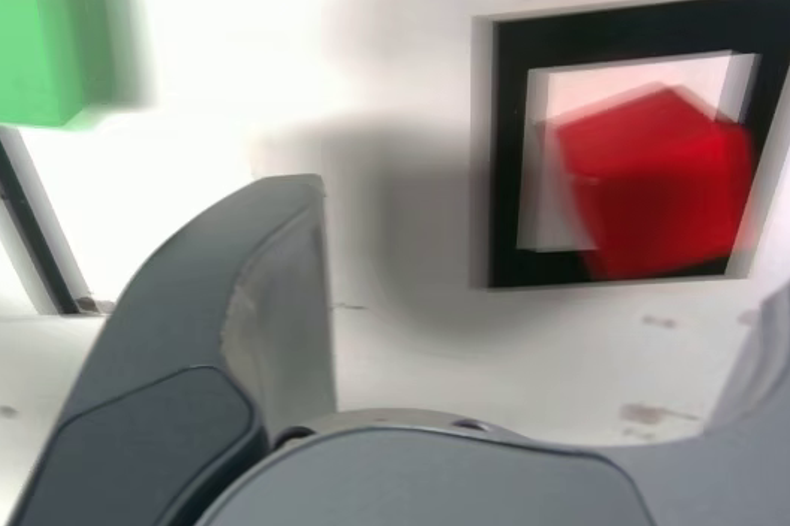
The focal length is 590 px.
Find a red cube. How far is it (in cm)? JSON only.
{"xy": [657, 181], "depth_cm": 16.3}
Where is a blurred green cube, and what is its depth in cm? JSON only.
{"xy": [21, 38], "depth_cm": 15.5}
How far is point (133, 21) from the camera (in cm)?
19.1
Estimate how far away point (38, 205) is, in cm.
23.3
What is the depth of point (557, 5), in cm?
17.7
